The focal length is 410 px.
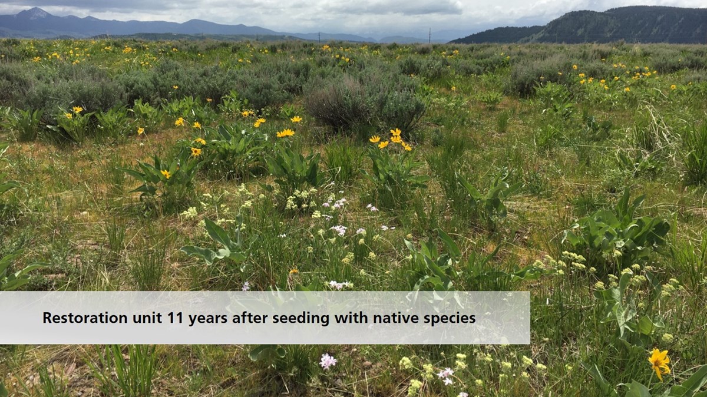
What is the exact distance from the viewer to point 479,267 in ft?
6.15

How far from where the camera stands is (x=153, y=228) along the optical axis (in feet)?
8.70

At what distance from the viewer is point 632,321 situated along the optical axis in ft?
5.34

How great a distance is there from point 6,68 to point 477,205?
7.85 meters

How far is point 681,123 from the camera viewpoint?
15.2 ft

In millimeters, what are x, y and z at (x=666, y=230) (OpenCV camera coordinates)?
(1616, 163, 2119)

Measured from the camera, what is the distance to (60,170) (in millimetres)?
3664

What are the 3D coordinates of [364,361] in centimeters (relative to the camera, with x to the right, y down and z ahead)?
(4, 67, 168)

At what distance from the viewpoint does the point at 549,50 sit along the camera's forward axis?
16125mm

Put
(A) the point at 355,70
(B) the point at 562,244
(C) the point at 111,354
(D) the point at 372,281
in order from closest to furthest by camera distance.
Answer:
(C) the point at 111,354, (D) the point at 372,281, (B) the point at 562,244, (A) the point at 355,70

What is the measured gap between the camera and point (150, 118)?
5.17 m

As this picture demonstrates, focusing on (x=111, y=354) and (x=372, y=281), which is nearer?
(x=111, y=354)

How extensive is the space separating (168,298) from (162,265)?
267mm

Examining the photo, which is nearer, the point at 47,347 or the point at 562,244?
the point at 47,347

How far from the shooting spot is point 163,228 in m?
2.69

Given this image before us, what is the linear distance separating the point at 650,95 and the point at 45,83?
8.80 metres

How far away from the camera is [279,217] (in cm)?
275

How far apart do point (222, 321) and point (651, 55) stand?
57.2ft

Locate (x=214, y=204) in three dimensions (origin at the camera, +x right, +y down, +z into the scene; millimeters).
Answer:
(-975, 43, 2885)

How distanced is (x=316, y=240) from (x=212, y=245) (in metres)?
0.63

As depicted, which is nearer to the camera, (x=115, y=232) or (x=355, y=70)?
(x=115, y=232)

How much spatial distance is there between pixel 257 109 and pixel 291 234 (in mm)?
4158

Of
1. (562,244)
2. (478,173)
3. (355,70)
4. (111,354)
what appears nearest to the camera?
(111,354)
